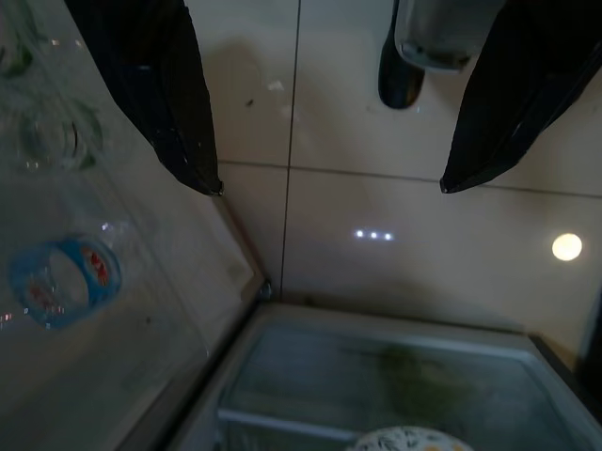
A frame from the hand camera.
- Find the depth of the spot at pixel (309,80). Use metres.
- Approx. 0.592m
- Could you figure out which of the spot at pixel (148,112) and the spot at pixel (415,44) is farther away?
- The spot at pixel (415,44)
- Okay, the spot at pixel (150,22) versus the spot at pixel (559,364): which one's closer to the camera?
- The spot at pixel (150,22)
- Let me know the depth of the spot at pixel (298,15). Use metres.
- Approx. 0.568m
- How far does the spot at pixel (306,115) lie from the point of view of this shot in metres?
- Approx. 0.608m
